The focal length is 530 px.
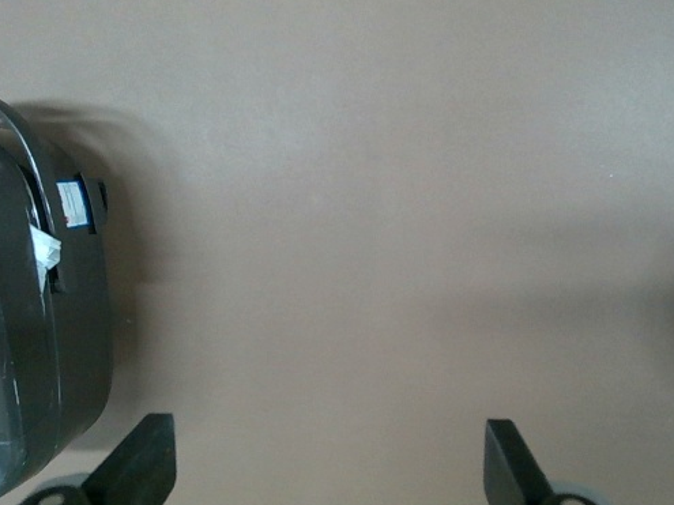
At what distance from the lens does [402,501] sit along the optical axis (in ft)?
2.107

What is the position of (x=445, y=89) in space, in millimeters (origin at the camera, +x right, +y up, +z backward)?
(118, 176, -561)

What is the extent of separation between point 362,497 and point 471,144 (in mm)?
441

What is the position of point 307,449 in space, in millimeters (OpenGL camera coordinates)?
(-36, -240, -645)

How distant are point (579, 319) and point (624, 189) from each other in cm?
15.1

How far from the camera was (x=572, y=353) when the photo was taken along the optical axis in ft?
1.938

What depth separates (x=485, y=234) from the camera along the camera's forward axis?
58.1 centimetres

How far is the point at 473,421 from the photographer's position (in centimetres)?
61.6

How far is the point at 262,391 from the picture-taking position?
63.9 cm

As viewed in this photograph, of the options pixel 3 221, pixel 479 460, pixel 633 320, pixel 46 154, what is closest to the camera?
pixel 3 221

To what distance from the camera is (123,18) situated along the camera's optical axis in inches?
23.06

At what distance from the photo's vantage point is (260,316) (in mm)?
624

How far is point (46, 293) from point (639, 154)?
60.3 cm

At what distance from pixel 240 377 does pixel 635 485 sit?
48.7 cm

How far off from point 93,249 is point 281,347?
0.756ft

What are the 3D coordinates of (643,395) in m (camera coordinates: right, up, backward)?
(0.354, -0.165, -0.589)

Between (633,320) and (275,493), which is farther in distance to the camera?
(275,493)

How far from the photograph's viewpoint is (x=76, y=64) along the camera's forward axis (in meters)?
0.599

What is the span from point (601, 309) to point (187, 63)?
21.16 inches

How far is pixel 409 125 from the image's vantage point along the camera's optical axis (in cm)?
57.1

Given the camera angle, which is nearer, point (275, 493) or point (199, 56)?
point (199, 56)

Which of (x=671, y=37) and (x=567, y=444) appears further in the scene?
(x=567, y=444)

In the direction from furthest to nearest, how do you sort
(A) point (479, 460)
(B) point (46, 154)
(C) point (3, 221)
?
(A) point (479, 460) → (B) point (46, 154) → (C) point (3, 221)
